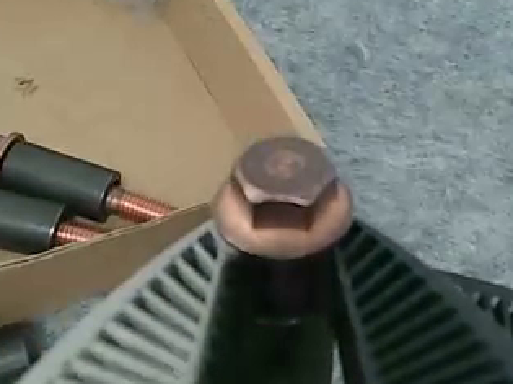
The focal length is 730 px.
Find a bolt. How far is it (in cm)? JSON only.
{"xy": [285, 196], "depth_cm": 10.0}
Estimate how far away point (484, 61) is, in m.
0.34
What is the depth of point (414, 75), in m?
0.32
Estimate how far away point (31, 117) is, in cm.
26.2
